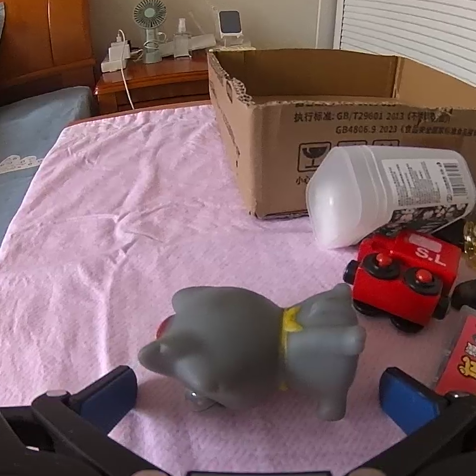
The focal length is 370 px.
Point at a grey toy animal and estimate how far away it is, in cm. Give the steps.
Location: (231, 344)
Opposite edges: (157, 336), (359, 354)
Apparent span = √((359 - 157)² + (354 - 336)²) = 203 px
True span ≈ 6.4 cm
Depth = focal length · true span / apparent span = 370 · 6.4 / 203 = 11.7 cm
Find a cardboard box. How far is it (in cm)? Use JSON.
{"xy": [283, 107], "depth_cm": 17.8}
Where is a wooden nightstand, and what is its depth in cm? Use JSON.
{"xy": [169, 80], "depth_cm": 78.2}
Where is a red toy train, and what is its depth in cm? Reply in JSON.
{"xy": [402, 275], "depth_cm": 16.1}
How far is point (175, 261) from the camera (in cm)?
20.3
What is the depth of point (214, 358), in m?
0.111
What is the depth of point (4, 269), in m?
0.196
